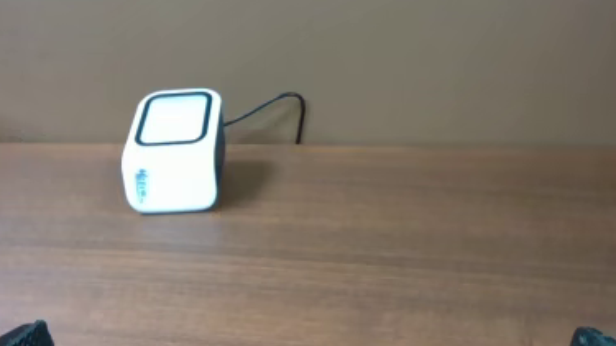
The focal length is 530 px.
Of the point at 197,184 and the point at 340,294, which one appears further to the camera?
the point at 197,184

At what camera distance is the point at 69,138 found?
708 mm

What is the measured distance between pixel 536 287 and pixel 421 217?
122 millimetres

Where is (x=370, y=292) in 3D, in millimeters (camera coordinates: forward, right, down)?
(393, 46, 88)

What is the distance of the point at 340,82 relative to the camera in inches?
23.80

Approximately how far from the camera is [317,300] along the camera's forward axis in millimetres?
390

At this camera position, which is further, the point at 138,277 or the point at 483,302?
the point at 138,277

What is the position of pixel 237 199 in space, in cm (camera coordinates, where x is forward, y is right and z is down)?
(53.2, -7.0, 2.6)

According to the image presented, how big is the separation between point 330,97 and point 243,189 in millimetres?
152

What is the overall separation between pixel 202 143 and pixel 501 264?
11.22 inches

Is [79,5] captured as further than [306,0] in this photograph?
Yes

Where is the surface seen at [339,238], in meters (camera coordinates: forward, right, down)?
(0.460, 0.027, 0.056)

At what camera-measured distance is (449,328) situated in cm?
35.6

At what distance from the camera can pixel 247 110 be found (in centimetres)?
64.2

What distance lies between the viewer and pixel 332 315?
1.229ft

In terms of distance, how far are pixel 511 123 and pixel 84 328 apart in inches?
18.53

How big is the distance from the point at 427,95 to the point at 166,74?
1.012 ft

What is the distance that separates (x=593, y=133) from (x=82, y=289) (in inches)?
21.02

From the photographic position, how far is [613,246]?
1.386 feet

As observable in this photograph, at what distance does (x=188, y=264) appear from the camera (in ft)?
1.445

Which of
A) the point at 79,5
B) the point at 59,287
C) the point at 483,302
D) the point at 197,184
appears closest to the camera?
the point at 483,302

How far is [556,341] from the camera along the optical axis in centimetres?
34.0

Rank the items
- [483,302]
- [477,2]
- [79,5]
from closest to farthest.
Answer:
[483,302], [477,2], [79,5]
